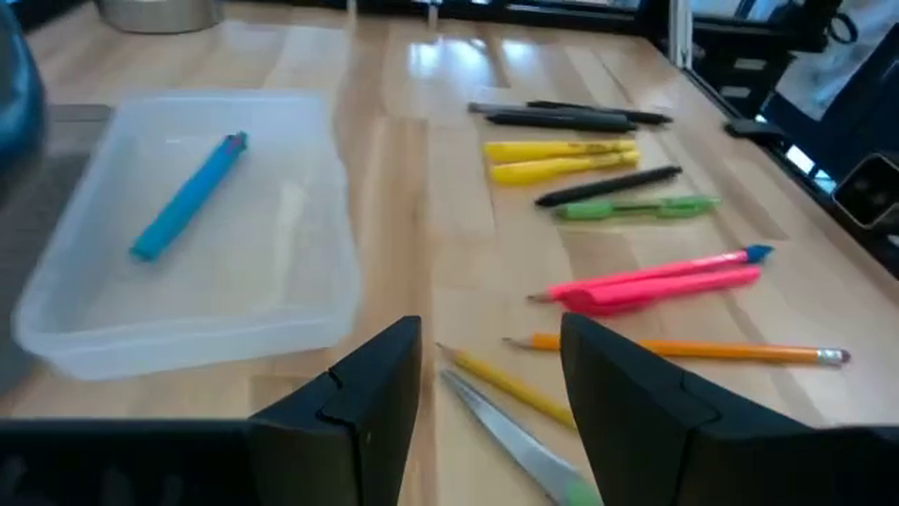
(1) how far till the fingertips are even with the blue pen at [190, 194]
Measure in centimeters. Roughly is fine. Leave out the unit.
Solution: 17
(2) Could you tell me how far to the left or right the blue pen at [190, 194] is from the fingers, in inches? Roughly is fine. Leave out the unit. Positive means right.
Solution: -7
